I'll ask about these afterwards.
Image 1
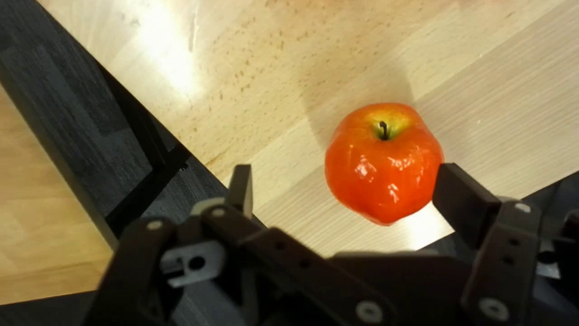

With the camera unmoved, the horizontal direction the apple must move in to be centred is left.
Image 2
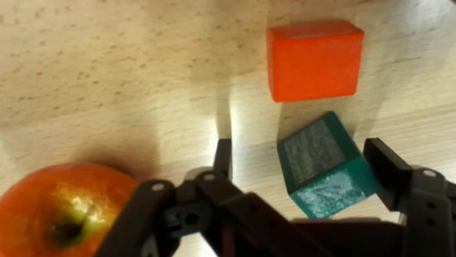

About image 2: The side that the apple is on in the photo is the left.
